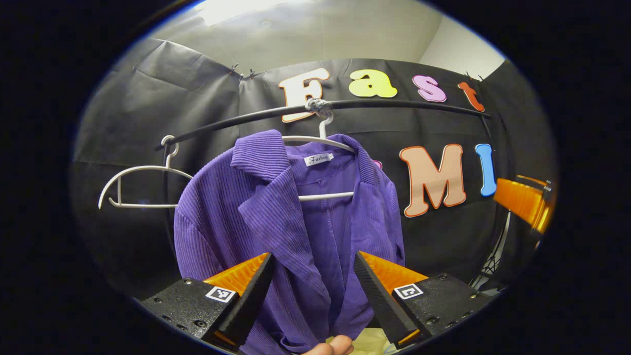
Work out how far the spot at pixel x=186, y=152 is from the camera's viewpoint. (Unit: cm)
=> Roughly 43.3 centimeters.
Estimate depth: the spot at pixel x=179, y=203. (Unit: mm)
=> 111 millimeters from the camera.
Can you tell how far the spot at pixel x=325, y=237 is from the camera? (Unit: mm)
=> It's about 238 millimeters away.
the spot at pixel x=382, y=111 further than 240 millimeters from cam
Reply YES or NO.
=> YES
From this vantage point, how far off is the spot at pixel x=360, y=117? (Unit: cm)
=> Estimated at 59.3 centimeters.
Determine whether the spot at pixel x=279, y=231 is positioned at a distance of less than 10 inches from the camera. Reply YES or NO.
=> YES
